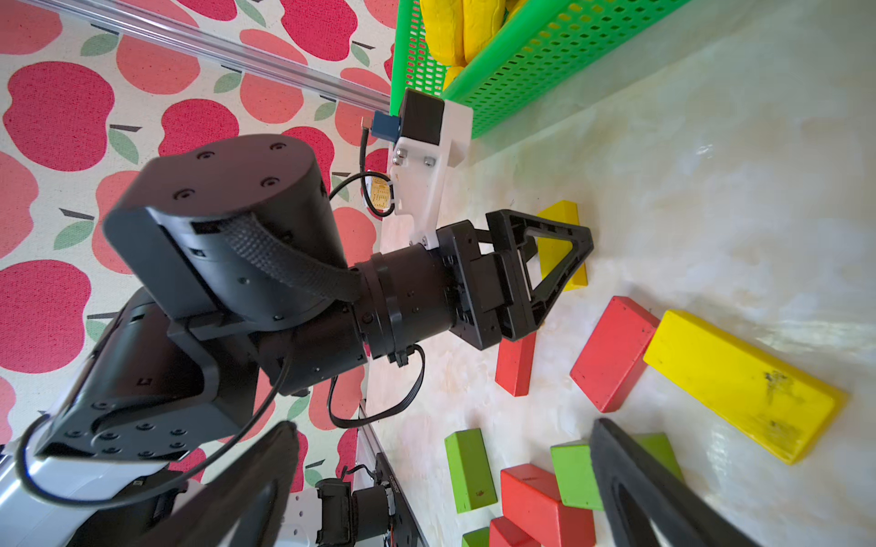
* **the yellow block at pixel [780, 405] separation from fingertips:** 0.135m.
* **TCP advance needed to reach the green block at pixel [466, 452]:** 0.128m.
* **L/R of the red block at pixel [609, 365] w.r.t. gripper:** Right.
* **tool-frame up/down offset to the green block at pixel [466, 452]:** Down by 0.199m.
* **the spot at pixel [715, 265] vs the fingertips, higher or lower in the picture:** Higher.
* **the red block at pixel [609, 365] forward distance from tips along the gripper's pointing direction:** 0.077m.
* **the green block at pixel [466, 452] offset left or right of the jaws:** Right by 0.025m.
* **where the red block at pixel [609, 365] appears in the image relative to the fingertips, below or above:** Above.
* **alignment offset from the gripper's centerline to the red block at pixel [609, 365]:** Right by 0.101m and down by 0.045m.
